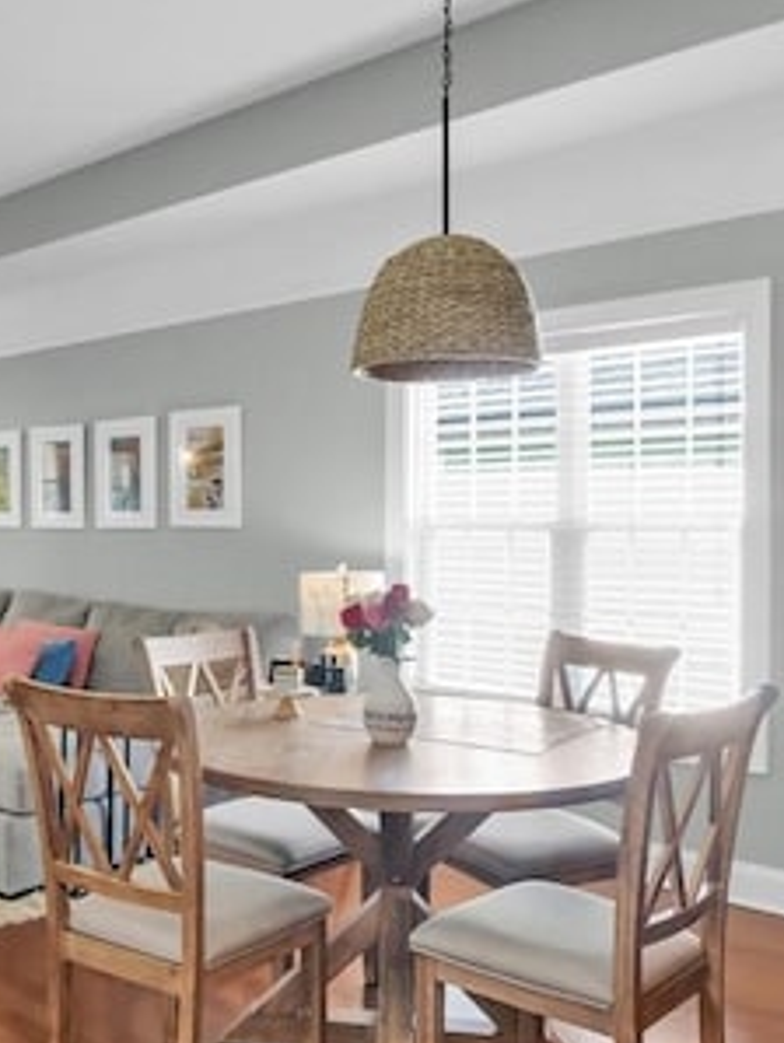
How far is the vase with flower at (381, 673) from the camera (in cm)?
272.1
